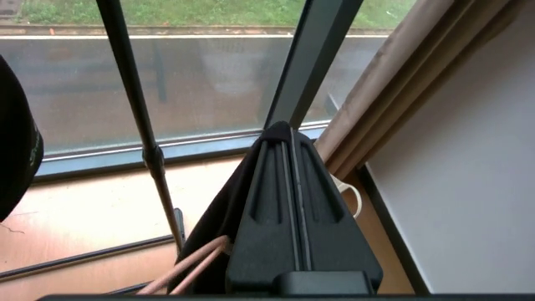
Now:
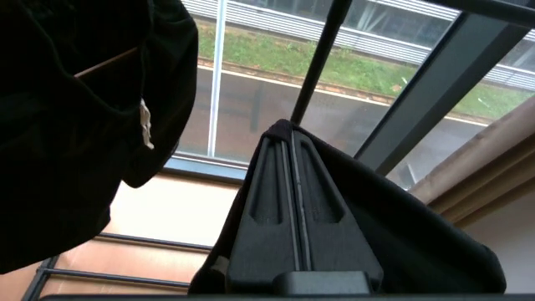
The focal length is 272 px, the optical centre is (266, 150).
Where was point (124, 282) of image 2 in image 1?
out of view
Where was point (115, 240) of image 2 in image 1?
[39, 267]
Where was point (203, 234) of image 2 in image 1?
[142, 227]
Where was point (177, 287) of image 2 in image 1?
[128, 290]
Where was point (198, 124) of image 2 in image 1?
[95, 110]
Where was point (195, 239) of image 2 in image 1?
[134, 235]
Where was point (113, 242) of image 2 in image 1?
[36, 270]
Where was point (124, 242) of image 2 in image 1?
[50, 265]
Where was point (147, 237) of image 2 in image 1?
[77, 252]
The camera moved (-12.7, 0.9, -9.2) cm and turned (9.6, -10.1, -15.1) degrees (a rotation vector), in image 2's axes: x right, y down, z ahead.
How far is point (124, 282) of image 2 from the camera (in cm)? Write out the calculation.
In image 1: out of view, so can't triangulate
Depth ≈ 108.5 cm
